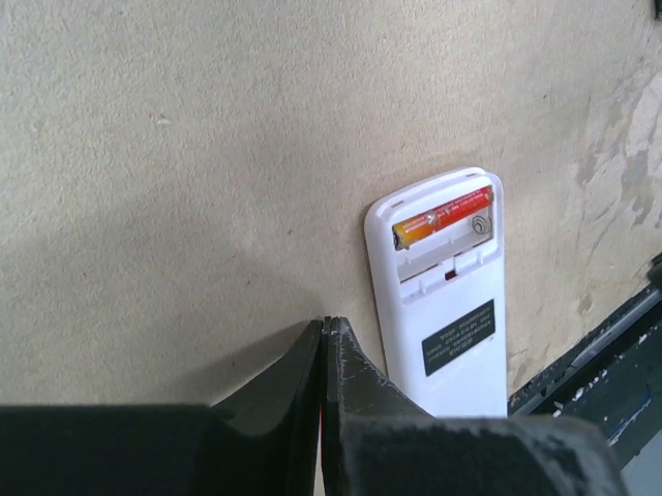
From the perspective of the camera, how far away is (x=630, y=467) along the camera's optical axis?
13.11 inches

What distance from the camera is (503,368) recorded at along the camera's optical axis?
186 mm

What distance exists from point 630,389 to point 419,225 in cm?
25.9

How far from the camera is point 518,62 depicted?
16.5 centimetres

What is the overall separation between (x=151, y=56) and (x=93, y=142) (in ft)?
0.081

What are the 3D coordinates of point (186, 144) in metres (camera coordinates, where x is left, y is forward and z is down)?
(0.037, 0.117, -0.027)

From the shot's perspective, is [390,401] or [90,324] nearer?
[390,401]

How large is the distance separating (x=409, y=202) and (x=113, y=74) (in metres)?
0.088

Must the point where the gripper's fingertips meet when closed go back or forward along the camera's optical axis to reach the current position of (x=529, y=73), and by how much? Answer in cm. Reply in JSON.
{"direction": "forward", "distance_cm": 2.1}

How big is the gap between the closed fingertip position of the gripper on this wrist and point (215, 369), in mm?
39

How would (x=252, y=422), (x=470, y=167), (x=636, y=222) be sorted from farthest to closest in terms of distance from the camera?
(x=636, y=222) > (x=470, y=167) > (x=252, y=422)

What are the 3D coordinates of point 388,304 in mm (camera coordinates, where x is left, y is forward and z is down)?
(-19, 148, 19)

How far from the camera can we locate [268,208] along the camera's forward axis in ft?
0.437

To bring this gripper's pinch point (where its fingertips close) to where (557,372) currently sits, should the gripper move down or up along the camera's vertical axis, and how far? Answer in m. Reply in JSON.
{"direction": "down", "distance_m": 0.047}

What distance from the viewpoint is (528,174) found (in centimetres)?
18.6

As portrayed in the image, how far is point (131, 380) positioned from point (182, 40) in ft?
0.303

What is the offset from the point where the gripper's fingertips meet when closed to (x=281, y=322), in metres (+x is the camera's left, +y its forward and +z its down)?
(0.016, -0.001, -0.001)

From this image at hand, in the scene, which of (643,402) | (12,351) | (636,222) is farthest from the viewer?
(643,402)

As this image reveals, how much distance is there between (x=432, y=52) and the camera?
145 millimetres

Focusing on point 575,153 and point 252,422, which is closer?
point 252,422

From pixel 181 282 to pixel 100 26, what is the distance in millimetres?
65

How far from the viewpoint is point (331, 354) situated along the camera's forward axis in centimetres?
10.8

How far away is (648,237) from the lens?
0.840 feet

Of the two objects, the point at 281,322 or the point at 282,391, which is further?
the point at 281,322

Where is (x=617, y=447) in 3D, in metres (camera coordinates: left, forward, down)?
(-0.206, 0.305, 0.144)

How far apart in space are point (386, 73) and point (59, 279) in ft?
0.356

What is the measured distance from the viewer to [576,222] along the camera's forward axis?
0.702ft
